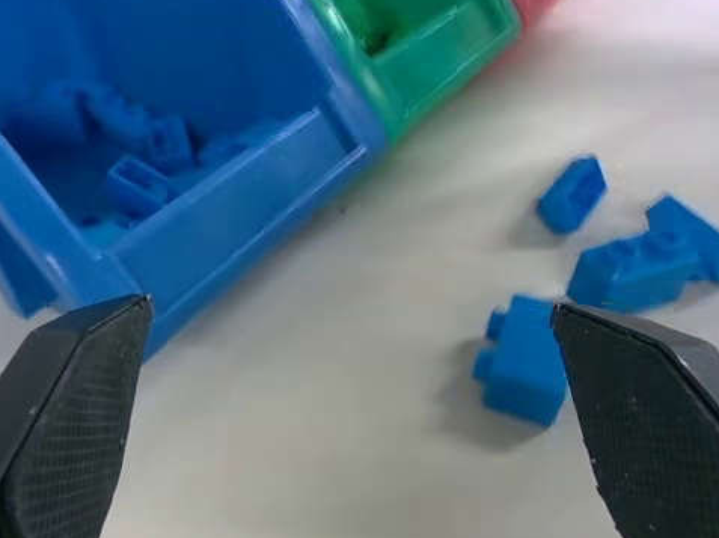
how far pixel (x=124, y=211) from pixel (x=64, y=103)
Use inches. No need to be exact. Approximately 2 inches.
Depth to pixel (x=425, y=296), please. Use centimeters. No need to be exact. Estimated at 20 centimeters.
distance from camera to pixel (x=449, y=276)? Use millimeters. It's 204 millimeters away.
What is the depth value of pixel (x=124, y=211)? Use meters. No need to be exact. Roughly 0.23 meters.
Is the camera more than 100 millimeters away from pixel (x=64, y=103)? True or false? true
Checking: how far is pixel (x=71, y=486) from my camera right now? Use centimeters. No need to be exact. Roughly 7 centimeters from the viewpoint.
